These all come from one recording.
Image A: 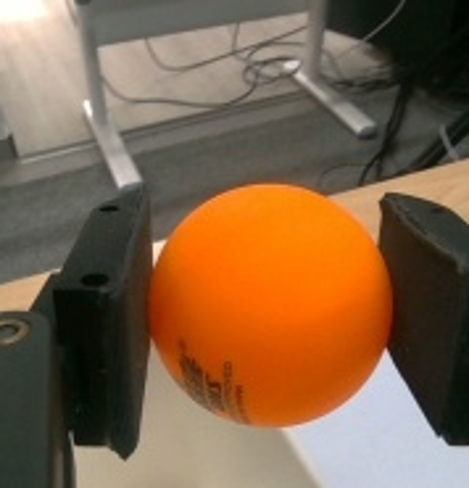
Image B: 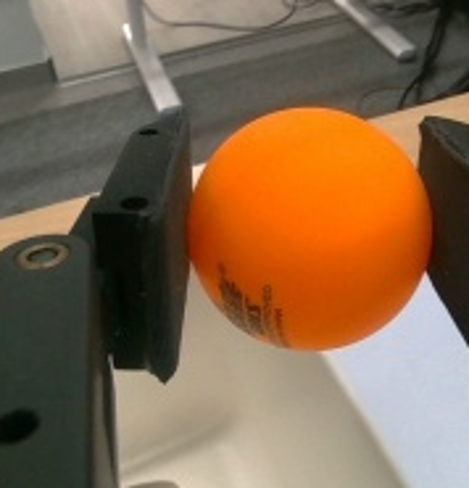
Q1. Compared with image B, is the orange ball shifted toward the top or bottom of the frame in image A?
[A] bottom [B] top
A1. [A]

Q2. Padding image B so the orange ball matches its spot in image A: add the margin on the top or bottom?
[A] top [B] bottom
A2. [A]

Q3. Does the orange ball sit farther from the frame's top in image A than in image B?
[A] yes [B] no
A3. [A]

